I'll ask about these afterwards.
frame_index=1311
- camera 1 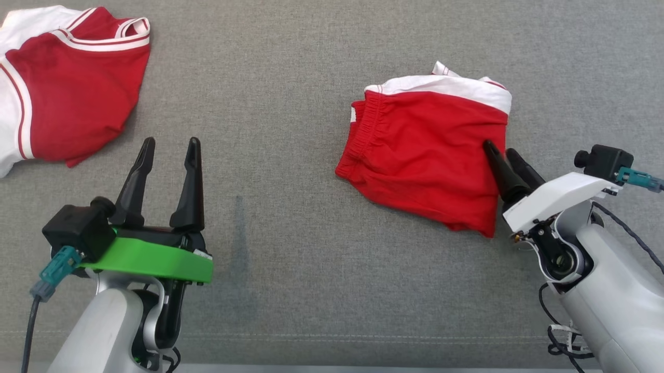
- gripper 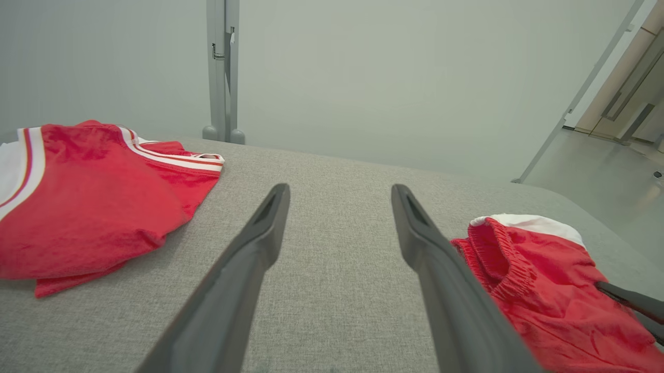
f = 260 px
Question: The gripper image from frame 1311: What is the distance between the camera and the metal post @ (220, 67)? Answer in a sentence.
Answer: The depth is 0.590 m.

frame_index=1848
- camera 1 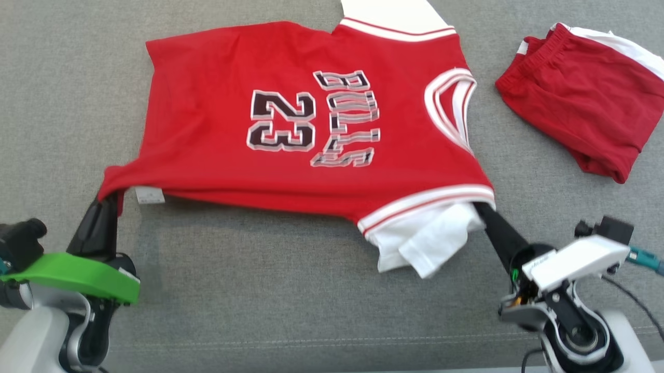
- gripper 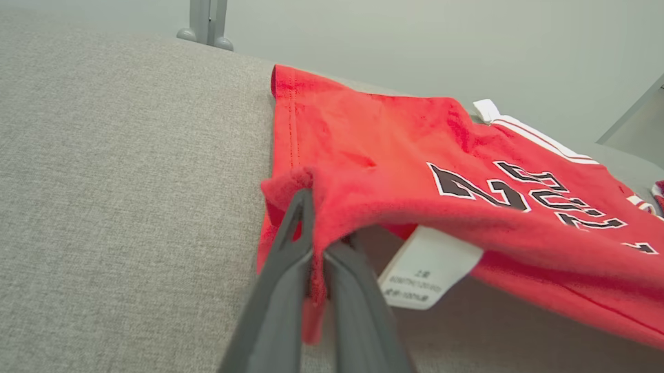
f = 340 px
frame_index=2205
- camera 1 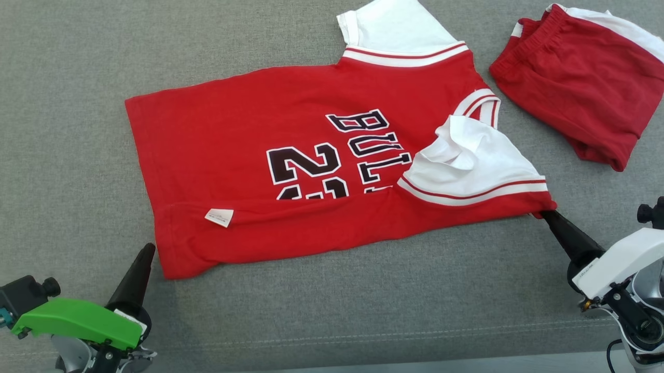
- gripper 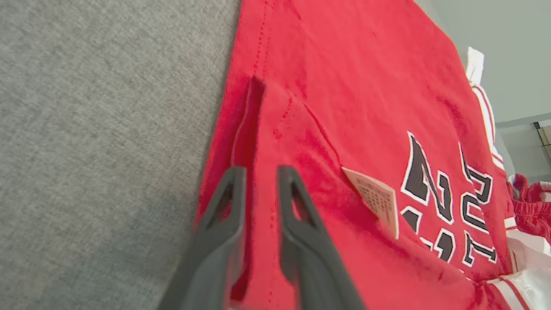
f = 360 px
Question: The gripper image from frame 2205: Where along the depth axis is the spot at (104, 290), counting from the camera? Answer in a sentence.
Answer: It's about 0.105 m away.

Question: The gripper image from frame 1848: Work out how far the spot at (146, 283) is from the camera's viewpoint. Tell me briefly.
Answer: Estimated at 0.154 m.

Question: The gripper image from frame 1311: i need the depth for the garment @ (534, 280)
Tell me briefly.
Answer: Maybe 0.192 m.

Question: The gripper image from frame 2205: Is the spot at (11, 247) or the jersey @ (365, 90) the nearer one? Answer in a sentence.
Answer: The spot at (11, 247) is in front.

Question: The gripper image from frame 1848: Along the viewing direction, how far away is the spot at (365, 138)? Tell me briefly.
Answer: About 0.265 m from the camera.

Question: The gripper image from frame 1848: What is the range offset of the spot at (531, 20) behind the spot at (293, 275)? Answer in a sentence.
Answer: The spot at (531, 20) is 0.575 m farther back.

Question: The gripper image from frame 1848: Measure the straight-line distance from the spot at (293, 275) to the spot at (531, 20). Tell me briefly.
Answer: 0.768 m

